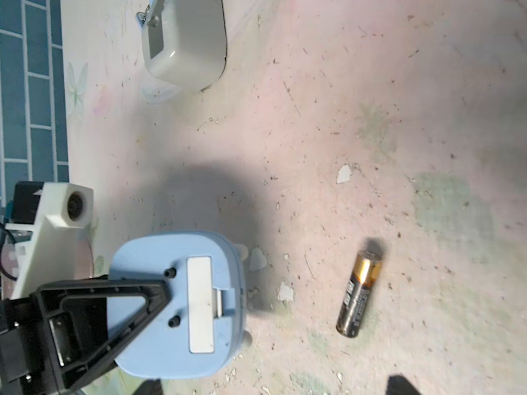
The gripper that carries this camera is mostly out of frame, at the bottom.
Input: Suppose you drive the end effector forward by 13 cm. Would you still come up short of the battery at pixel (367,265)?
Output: no
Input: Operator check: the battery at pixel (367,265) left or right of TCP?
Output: right
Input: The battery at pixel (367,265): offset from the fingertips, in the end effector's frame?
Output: right 5.7 cm / down 2.8 cm / forward 9.4 cm
